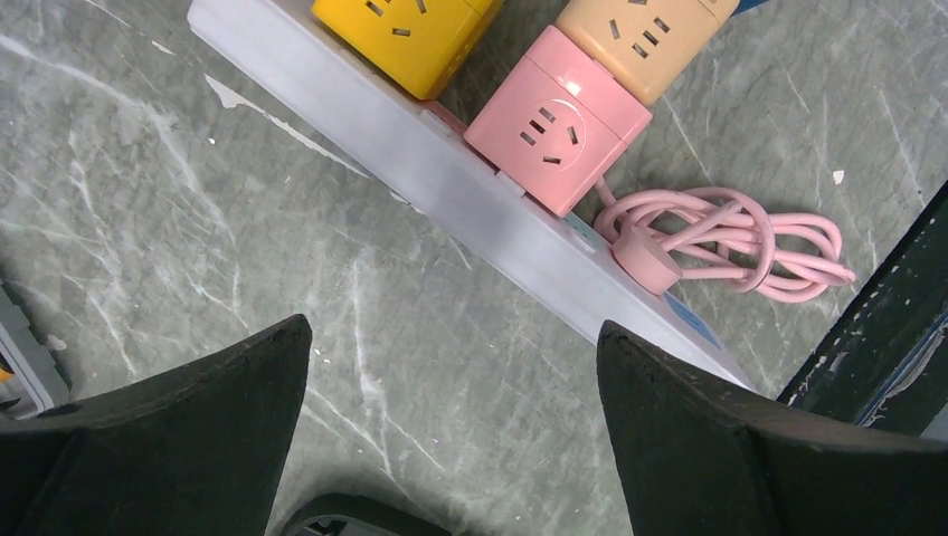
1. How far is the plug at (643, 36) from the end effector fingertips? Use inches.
5.9 inches
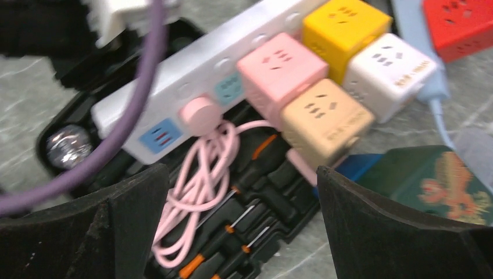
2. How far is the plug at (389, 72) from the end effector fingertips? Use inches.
6.8 inches
